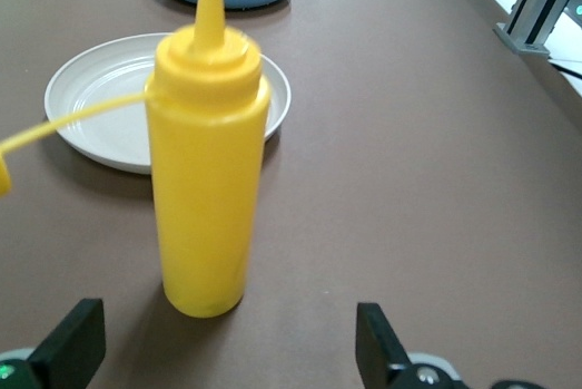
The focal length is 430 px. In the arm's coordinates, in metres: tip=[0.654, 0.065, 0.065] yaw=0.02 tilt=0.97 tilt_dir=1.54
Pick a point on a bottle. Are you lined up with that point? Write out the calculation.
Bottle: pixel (207, 186)
Spot straight below the gripper: (230, 384)
Error right in the picture ≈ -0.013 m
Error up in the picture ≈ 0.034 m
Picture right, in the arm's axes = (cos(yaw), sin(yaw)) = (cos(0.02), sin(0.02)) = (1.000, 0.020)
Picture up, in the arm's axes = (-sin(yaw), cos(yaw)) = (-0.020, 1.000)
Move = error right * picture right + error up * picture up = -0.013 * (1.000, 0.020) + 0.034 * (-0.020, 1.000) = (-0.014, 0.034) m
Target = tip + move = (0.654, 0.065) + (-0.014, 0.034) = (0.640, 0.099) m
Length of the move = sqrt((-0.014)^2 + 0.034^2) = 0.037 m
Lined up (within 0.02 m)? 0.037 >= 0.02, so no
